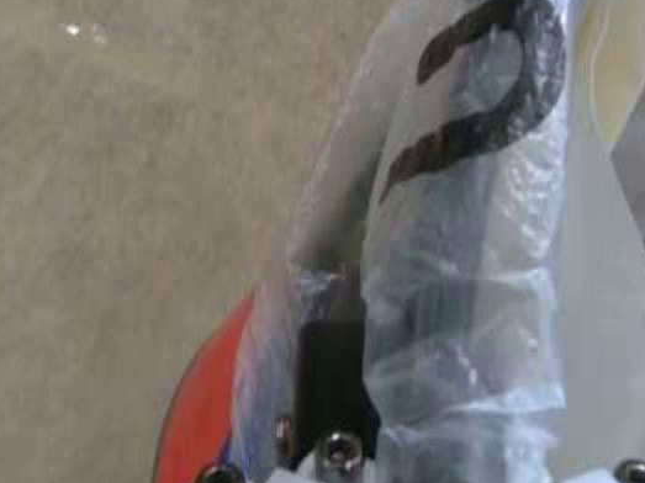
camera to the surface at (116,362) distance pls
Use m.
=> 0.463
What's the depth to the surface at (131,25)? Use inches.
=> 24.0
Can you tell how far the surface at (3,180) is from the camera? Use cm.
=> 50.1
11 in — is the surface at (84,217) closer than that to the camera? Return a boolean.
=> False
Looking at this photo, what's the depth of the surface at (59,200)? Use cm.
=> 50.8
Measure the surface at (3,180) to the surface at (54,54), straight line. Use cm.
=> 11.5
